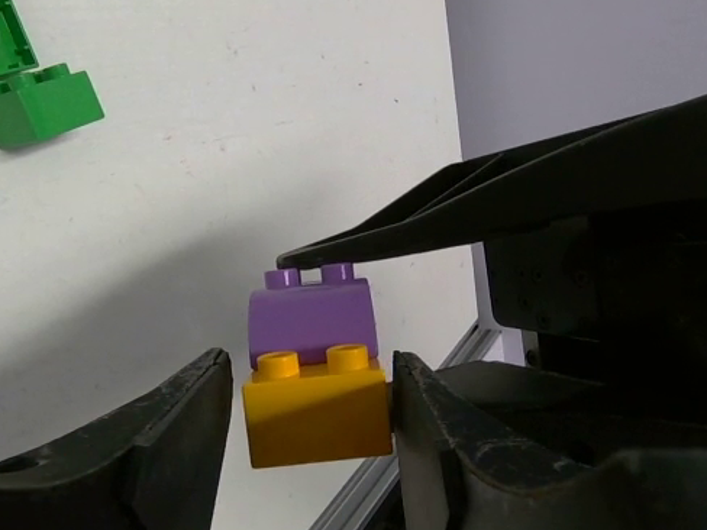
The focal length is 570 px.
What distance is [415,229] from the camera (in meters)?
0.155

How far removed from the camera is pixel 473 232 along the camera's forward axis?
5.90 inches

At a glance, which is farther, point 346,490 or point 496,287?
point 346,490

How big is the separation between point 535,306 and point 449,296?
445mm

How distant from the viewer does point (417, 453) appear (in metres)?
0.102

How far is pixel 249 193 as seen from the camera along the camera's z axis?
1.161 ft

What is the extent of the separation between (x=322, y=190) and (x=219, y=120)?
0.353 feet

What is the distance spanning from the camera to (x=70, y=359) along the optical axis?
0.831 feet

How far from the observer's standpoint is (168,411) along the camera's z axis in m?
0.096

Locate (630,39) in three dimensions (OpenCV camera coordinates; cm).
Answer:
(27.0, -21.9, 57.4)

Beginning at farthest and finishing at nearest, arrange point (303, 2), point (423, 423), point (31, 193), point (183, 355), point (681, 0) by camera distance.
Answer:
point (681, 0), point (303, 2), point (183, 355), point (31, 193), point (423, 423)

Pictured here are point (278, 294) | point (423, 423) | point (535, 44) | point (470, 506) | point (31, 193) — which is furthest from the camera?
point (535, 44)

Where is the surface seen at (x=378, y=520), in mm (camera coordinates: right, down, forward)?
(23, 228, 494)

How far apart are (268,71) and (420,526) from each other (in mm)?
323

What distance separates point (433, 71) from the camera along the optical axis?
574 mm

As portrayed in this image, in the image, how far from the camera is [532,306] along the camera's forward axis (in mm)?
191

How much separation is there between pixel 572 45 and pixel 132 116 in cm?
48.5

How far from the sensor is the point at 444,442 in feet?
0.277

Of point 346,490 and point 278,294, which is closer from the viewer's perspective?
point 278,294

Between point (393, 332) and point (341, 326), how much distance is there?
38.6 cm

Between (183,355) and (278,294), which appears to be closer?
(278,294)

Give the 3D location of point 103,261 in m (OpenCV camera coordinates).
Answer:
(-0.120, -0.002, 0.268)

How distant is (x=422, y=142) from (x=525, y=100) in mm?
162
